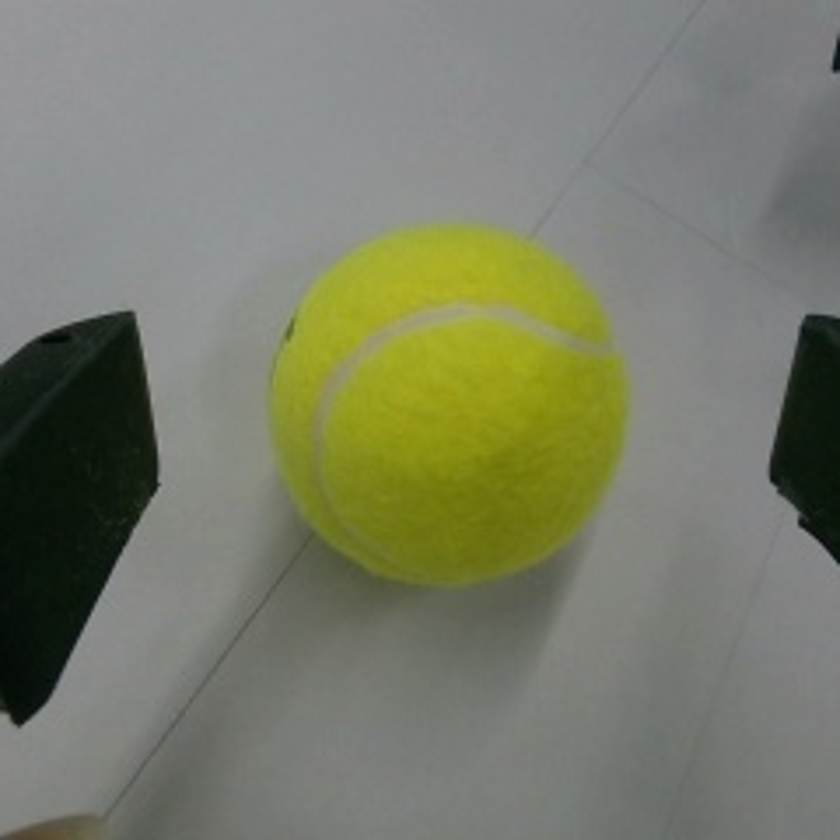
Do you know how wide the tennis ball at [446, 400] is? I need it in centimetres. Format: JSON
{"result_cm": 6}
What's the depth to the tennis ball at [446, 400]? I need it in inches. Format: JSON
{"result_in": 4}
